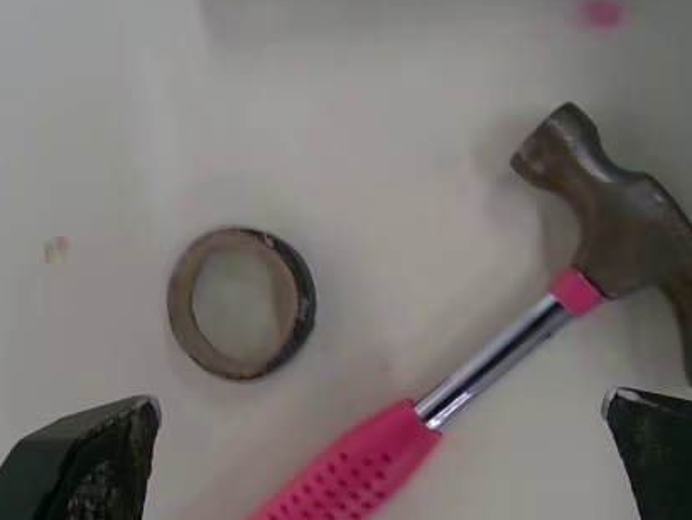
[request] Do you know how wide the tape roll is? Reply in plain English.
[reply] Side to side, the width of the tape roll is about 41 mm.
[request] Who's farther from the camera here, the tape roll or the hammer? Reply in plain English.
[reply] Between the tape roll and the hammer, the object deeper in the scene is the tape roll.
